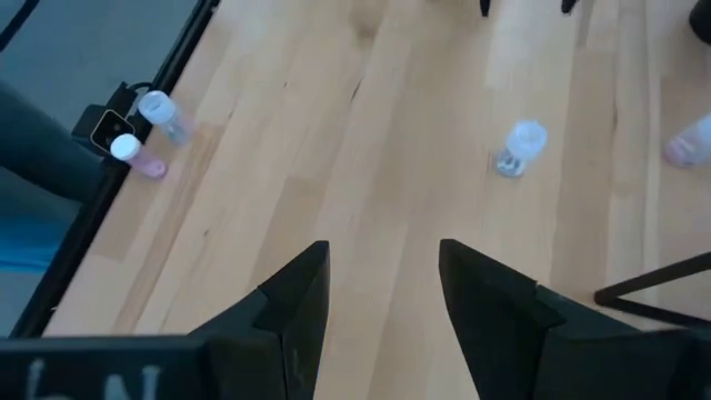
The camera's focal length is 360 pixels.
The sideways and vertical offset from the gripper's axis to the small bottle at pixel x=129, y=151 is 236 mm left and 27 mm down.
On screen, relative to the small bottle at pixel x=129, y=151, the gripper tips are lower.
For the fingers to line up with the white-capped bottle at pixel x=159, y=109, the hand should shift 216 mm left.
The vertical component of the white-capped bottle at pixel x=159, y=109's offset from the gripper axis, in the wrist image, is 10 mm up.
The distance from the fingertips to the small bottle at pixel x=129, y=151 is 348 mm.
